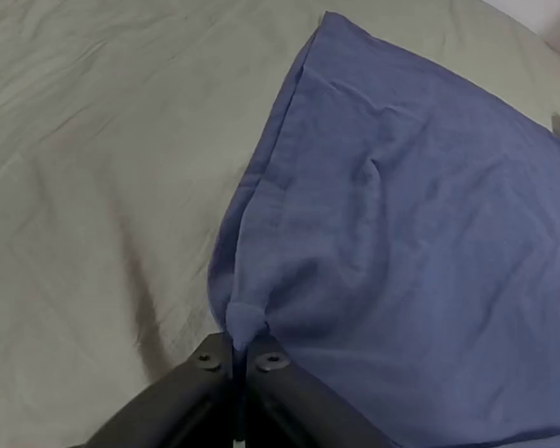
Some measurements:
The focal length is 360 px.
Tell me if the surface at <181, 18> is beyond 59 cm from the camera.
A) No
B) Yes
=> A
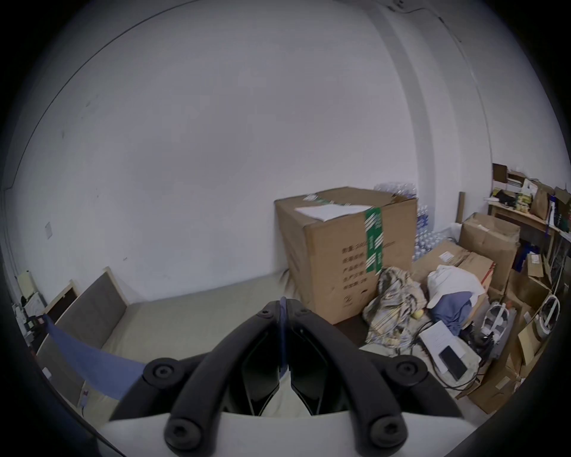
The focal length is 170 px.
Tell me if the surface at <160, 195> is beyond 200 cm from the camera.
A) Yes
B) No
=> B
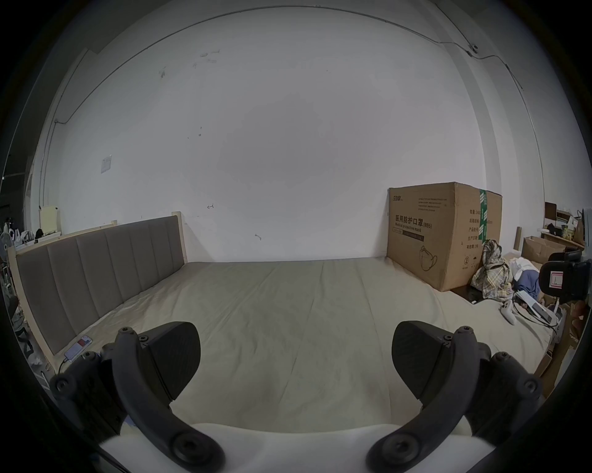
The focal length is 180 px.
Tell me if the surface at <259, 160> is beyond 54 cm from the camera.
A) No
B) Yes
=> B
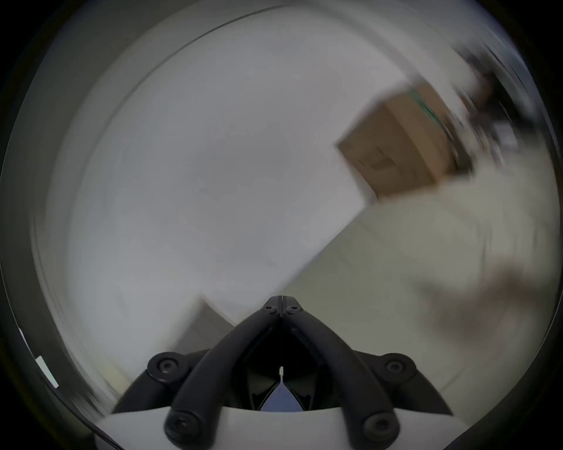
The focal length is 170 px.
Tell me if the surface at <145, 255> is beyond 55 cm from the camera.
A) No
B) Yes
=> B
